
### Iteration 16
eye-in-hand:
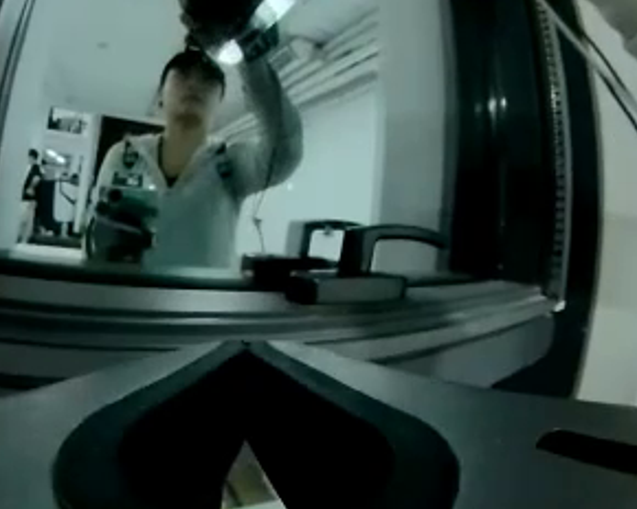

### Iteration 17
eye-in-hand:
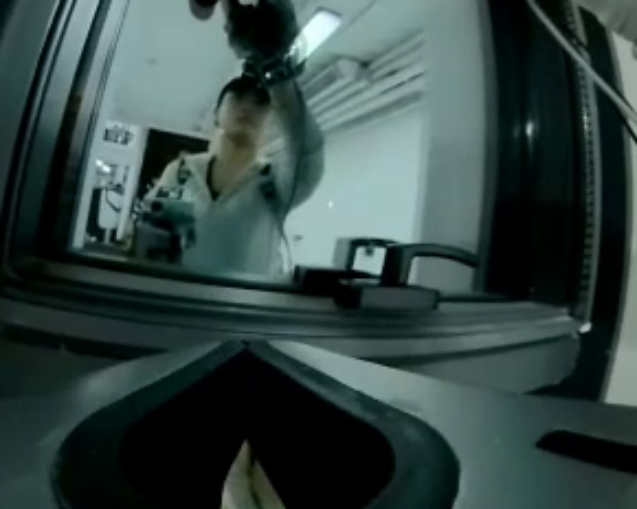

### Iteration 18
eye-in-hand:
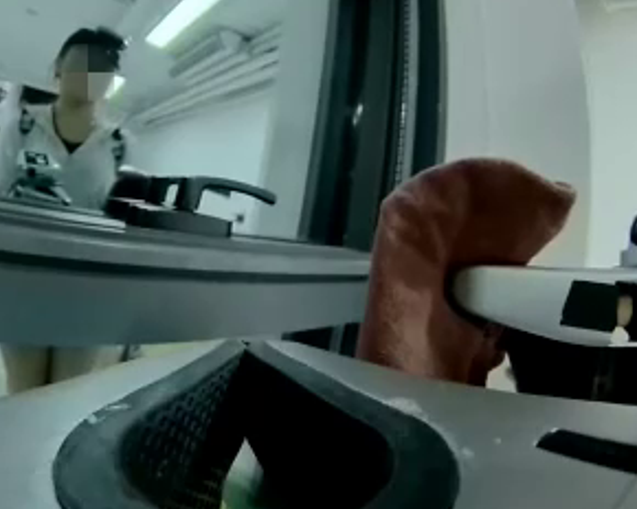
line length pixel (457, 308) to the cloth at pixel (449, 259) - 26 millimetres.
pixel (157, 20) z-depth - 2062 millimetres.
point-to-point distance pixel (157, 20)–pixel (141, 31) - 458 millimetres.
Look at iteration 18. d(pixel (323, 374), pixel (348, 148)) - 574 millimetres.
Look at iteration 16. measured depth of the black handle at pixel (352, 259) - 282 millimetres.
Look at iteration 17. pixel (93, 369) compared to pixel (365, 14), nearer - Pixel (93, 369).
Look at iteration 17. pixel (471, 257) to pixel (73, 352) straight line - 376 millimetres.
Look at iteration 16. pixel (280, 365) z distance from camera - 96 millimetres.
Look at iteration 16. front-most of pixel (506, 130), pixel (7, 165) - Pixel (7, 165).
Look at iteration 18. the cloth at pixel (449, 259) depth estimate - 171 millimetres.
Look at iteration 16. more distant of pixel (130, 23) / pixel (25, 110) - Pixel (130, 23).
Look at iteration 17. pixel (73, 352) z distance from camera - 173 millimetres.
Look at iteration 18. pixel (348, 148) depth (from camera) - 614 millimetres.
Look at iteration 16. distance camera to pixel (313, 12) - 2216 millimetres.
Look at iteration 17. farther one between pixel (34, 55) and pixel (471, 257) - Pixel (471, 257).
